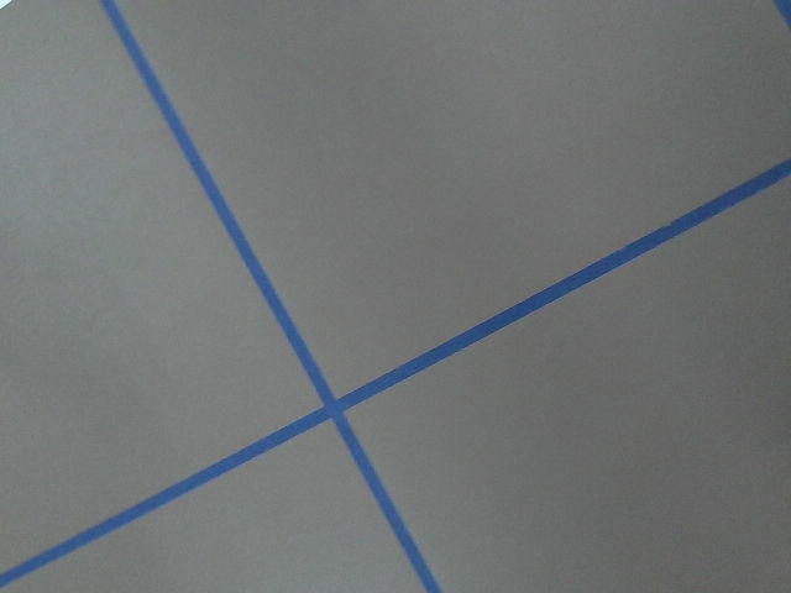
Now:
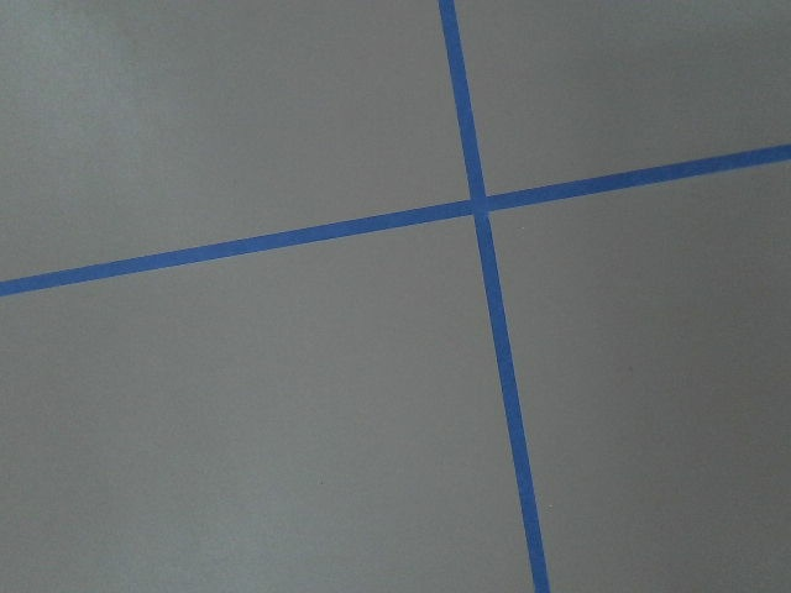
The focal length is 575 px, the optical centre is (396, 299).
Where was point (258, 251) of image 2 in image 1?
[171, 501]
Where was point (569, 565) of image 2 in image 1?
out of view
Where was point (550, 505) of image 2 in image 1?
out of view
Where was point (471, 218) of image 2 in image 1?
[330, 421]
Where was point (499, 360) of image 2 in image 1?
[397, 532]
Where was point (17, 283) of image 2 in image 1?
out of view
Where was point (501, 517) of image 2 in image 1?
out of view
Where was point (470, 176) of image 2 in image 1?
[317, 385]
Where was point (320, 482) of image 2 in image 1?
out of view
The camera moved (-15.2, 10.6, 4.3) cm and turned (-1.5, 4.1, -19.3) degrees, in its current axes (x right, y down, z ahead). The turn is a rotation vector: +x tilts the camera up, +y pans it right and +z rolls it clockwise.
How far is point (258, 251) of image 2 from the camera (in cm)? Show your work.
Match in image 1: (171, 501)
Lens distortion: small
Without the rotation = (171, 501) rotated by (1.5, -4.1, 19.3) degrees = (71, 397)
Parallax in x = 71 - 258 = -187 px
Pixels from centre = 71 - 396 = -325 px
Depth = (focal length · move right - pixels from centre · move ahead) / parallax = (575 · (-15.2) - (-325) · 4.3) / (-187) = (-8740 - (-1397.5)) / (-187) = -7342.5 / (-187) = 39.3 cm
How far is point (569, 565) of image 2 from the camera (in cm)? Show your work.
Match in image 1: out of view, so can't triangulate
Estimated depth ≈ 38.0 cm
